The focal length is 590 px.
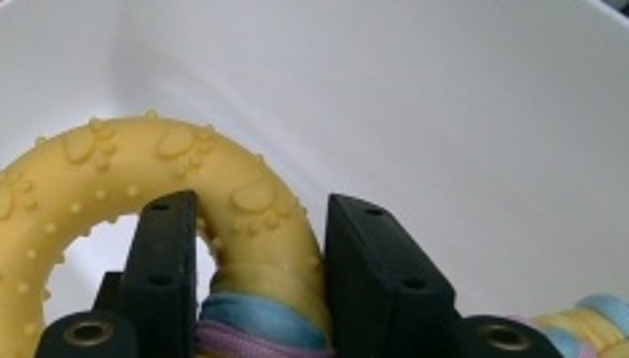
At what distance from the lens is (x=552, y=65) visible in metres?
0.181

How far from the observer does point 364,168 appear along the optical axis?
26.0 cm

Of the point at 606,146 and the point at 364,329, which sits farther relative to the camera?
the point at 606,146

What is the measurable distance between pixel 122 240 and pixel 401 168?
0.127 meters

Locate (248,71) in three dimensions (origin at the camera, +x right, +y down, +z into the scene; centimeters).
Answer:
(-3.1, -4.9, 27.0)

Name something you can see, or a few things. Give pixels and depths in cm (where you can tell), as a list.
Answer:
- yellow rubber ring toy (49, 235)
- pastel rope (256, 337)
- white bin (452, 63): 20.1 cm

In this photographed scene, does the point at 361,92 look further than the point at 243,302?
Yes

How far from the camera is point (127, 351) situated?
63 millimetres

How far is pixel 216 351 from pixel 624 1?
1.551 metres

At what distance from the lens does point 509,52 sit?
187 mm

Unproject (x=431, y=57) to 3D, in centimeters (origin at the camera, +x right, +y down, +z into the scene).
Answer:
(3.7, -3.9, 20.5)

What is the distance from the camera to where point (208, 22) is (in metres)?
0.260

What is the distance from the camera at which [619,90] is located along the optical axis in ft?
0.570

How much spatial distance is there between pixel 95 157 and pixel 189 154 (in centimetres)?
1.8

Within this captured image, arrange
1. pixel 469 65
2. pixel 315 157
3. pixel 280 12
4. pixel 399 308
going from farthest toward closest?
pixel 315 157 > pixel 280 12 > pixel 469 65 > pixel 399 308

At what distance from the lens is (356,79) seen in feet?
0.759

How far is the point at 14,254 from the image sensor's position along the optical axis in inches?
3.68

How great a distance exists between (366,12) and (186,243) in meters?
0.147
